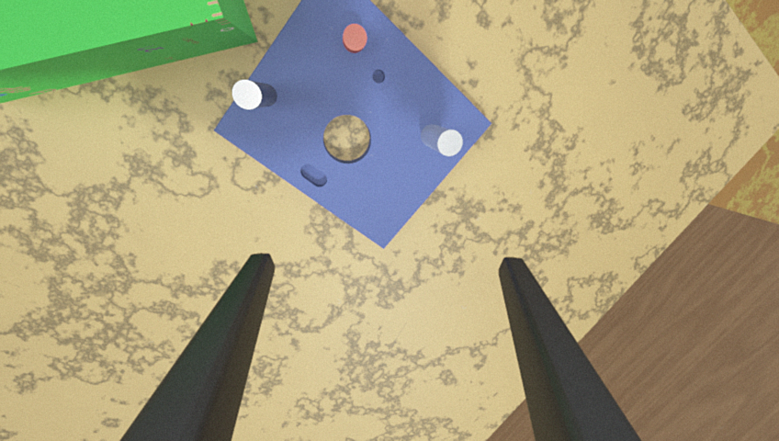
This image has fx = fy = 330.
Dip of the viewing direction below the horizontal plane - 68 deg
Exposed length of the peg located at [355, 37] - 1.0 cm
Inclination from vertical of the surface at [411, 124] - 90 deg
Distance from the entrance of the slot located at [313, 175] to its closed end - 0.5 cm
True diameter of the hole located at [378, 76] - 0.6 cm
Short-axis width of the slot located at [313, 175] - 0.8 cm
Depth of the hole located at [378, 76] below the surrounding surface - 0.6 cm
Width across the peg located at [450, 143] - 1.2 cm
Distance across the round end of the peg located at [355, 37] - 1.1 cm
